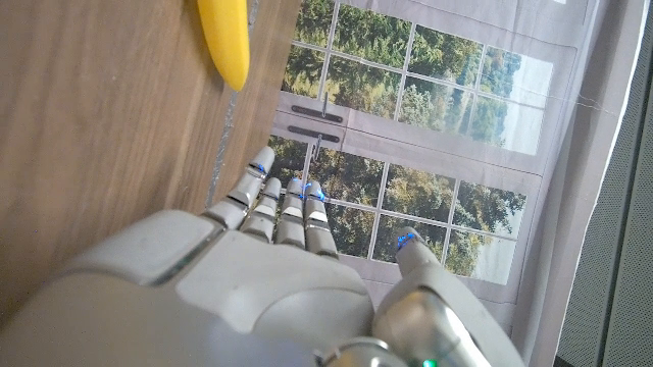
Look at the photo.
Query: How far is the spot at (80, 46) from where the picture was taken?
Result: roughly 10.3 cm
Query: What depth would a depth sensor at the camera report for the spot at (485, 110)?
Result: roughly 60.0 cm
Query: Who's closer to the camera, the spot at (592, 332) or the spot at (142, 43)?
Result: the spot at (142, 43)
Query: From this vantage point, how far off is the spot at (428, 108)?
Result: roughly 58.7 cm
